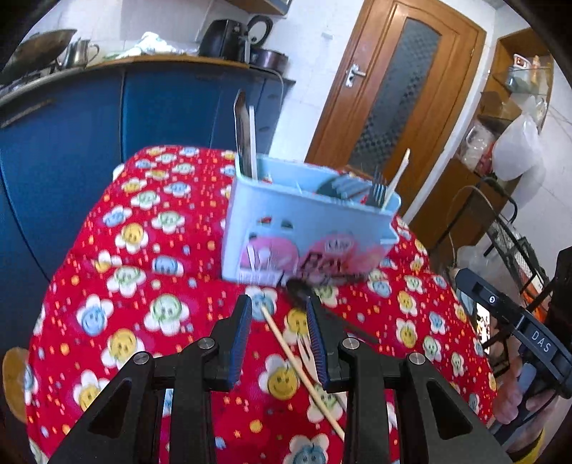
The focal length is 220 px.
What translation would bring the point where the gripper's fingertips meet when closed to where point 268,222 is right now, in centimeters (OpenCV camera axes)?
(-1.0, -5.2, 4.3)

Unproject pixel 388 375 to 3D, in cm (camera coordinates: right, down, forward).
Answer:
(3.8, 4.7, 6.2)

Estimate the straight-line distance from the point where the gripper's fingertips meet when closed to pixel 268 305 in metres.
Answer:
0.078

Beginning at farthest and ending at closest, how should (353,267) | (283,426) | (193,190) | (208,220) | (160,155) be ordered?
(160,155)
(193,190)
(208,220)
(353,267)
(283,426)

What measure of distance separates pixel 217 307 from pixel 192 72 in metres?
0.774

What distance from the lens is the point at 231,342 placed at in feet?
0.261

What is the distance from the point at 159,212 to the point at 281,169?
166mm

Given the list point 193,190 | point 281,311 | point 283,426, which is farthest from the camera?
point 193,190

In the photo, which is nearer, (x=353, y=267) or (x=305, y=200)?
(x=305, y=200)

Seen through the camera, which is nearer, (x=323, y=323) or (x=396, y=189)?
(x=323, y=323)

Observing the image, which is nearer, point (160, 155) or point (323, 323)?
point (323, 323)

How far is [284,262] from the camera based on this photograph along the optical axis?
0.203m

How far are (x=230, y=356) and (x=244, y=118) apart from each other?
16.9cm

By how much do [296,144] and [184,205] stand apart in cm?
144.7

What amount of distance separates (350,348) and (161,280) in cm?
18.5

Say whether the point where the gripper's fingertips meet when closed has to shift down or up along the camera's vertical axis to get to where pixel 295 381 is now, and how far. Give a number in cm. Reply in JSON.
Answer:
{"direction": "down", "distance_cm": 7.8}

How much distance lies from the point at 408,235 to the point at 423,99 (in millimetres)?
1283

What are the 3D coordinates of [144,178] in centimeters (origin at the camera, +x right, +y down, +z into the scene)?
(-21.3, -10.3, 28.7)

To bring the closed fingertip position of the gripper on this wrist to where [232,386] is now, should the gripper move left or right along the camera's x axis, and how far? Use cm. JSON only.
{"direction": "left", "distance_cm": 1.7}

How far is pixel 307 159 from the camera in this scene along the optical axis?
5.027 feet

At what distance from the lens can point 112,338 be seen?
0.132m

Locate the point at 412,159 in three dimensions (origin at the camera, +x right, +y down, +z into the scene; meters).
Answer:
(0.902, -0.588, 1.251)

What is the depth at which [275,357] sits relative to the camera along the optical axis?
0.551ft

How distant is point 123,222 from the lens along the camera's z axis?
0.219 m

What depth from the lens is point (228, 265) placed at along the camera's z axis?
210 millimetres

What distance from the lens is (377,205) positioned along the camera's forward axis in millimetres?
188

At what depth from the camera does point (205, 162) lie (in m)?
0.376
